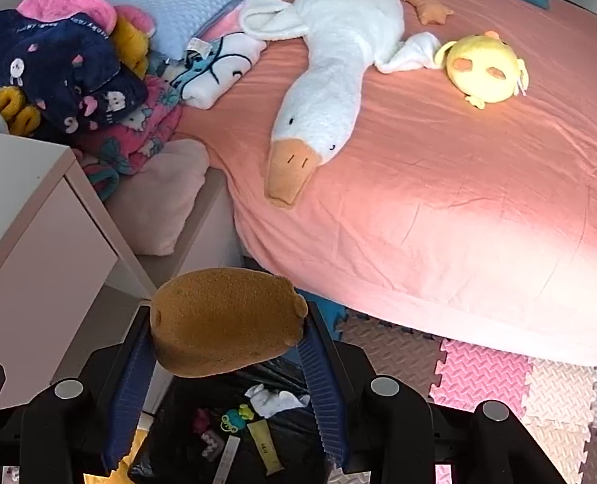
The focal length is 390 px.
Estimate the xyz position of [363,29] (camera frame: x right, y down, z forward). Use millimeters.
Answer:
(153, -438, 717)

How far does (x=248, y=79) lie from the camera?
760 mm

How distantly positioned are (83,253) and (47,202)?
8.8cm

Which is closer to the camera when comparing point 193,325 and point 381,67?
point 193,325

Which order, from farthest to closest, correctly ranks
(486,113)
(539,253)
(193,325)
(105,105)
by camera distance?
(486,113), (539,253), (105,105), (193,325)

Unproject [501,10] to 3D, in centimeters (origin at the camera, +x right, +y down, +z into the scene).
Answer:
(78.4, -79.9, 107.6)

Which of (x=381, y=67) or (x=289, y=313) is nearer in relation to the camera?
(x=289, y=313)

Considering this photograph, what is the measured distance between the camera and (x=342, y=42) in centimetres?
69.6

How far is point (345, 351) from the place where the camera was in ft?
0.316

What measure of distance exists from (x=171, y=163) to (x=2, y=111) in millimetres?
304

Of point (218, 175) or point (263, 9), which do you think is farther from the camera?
point (263, 9)

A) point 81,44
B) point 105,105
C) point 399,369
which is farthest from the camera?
point 399,369

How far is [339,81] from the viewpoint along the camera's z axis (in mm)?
631

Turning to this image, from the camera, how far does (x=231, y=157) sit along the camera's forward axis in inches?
26.83

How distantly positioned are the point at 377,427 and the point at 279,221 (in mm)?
679

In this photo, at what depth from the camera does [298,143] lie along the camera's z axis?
60.0 cm

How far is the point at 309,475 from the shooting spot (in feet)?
2.427

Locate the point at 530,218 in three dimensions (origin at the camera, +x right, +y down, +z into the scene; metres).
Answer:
(0.435, -0.036, 0.624)

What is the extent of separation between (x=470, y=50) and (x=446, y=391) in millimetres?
803

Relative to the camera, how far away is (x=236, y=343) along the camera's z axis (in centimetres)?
9.7

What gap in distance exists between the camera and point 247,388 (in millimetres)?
833

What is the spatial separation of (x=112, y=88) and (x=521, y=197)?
738 mm

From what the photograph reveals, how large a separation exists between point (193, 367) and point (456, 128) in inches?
29.98
